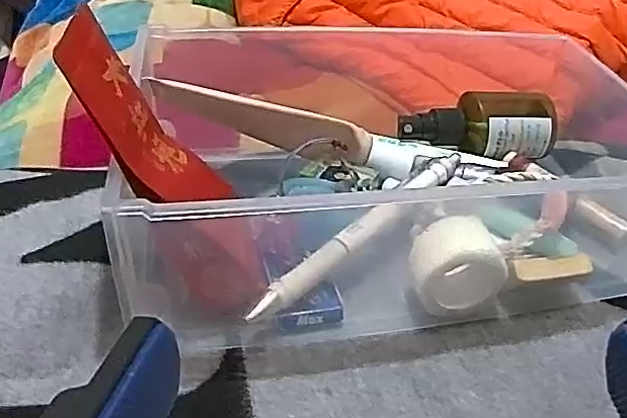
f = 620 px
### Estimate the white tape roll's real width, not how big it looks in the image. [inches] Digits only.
1.4

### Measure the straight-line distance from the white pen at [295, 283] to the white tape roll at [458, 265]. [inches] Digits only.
2.5

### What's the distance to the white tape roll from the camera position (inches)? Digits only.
9.3

